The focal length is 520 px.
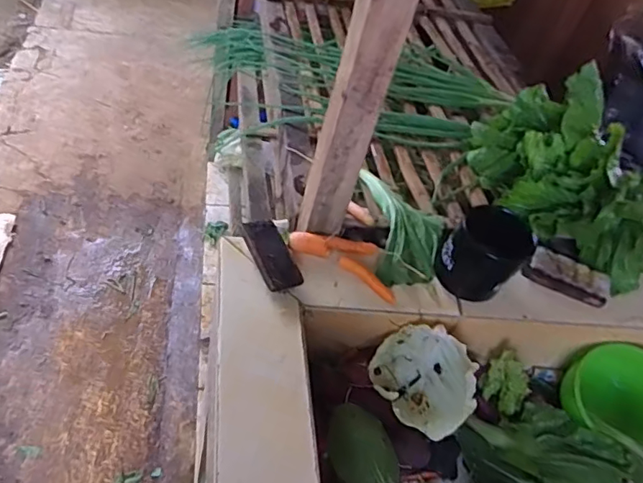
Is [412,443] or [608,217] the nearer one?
[412,443]

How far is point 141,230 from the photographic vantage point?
73.76 inches

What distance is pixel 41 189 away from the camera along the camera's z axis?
192.6 centimetres

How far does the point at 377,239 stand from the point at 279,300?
176 millimetres

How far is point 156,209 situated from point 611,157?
159.8cm

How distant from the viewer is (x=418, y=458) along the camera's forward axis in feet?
2.039

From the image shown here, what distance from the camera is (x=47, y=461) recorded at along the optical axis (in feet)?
4.151

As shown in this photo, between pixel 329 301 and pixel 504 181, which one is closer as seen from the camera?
pixel 329 301

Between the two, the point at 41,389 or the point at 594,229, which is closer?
the point at 594,229

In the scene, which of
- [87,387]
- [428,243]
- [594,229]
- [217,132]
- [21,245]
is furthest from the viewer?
[217,132]

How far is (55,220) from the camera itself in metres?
1.812

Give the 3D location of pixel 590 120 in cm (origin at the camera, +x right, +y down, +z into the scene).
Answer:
(33.9, -15.2, 73.2)

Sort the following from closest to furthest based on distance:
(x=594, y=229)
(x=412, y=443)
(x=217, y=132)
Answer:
(x=412, y=443) → (x=594, y=229) → (x=217, y=132)

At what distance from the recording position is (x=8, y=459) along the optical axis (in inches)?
48.91

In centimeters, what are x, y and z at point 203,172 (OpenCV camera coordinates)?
(-49.4, -28.6, 214.0)

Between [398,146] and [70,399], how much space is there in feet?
3.800

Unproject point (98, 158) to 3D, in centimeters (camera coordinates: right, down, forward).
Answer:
(-93.3, -34.6, 208.7)

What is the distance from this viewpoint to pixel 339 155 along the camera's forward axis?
0.573 m

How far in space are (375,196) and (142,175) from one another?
1584 mm

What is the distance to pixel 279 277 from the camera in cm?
58.7

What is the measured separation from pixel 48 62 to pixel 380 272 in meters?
2.509

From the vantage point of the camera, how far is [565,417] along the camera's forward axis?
0.706 m

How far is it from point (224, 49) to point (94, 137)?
0.789m
